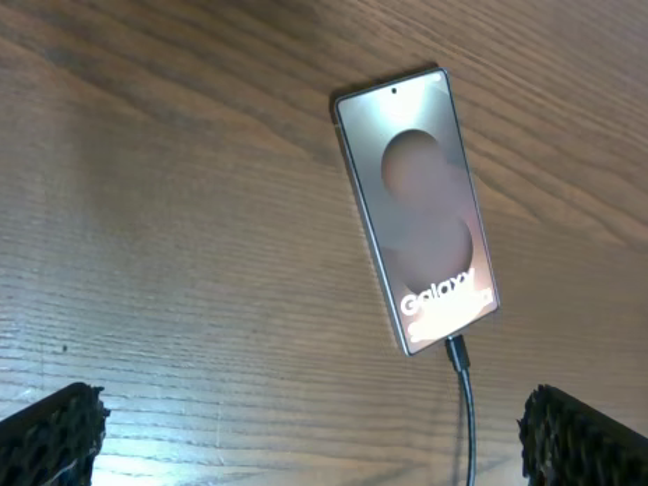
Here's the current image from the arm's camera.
Q: Report the longest visible dimension of the phone located at (398, 123). [centimeters] Digits only.
A: 16.0
Q: How far is the phone located at (398, 123) from where the picture was taken? [centimeters] Digits only.
A: 26.0
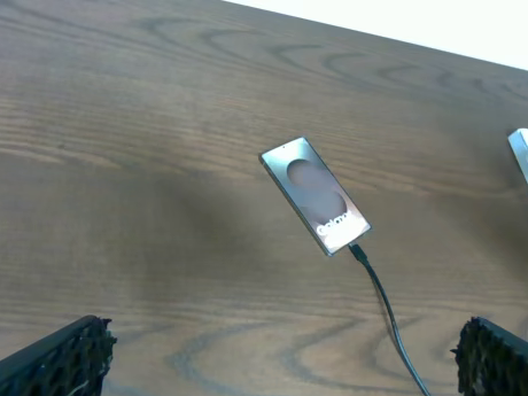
Q: How far is the phone located at (316, 195) from where the picture was taken? [centimeters] Digits only.
A: 48.9
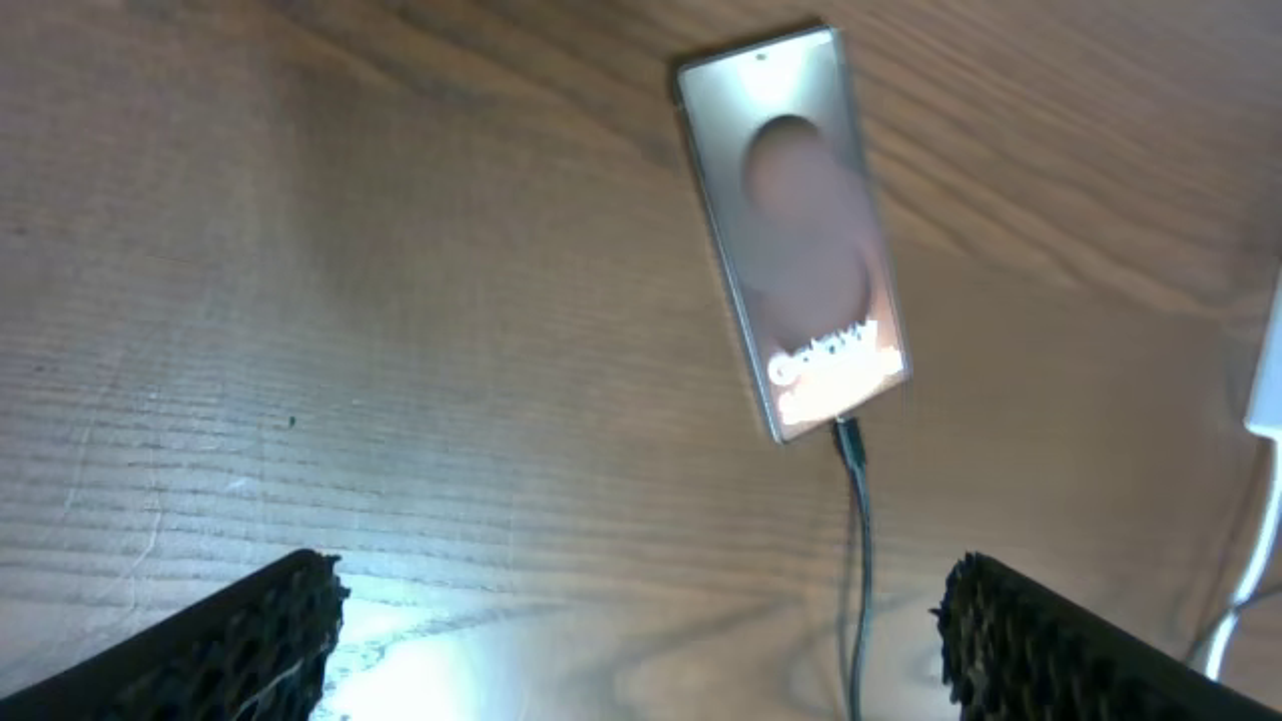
Q: How far is the phone located at (764, 97) from where the picture was taken? [centimeters] Digits only.
A: 25.6
